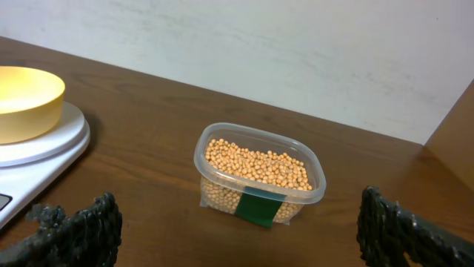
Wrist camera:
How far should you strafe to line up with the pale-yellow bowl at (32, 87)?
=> left 0.266 m
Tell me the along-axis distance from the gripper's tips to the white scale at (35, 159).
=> 0.151 m
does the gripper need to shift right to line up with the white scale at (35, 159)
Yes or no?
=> no
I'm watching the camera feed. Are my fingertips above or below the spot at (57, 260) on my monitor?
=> above
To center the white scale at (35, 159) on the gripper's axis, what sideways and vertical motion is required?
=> left 0.219 m; down 0.064 m
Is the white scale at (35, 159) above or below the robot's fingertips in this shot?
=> above
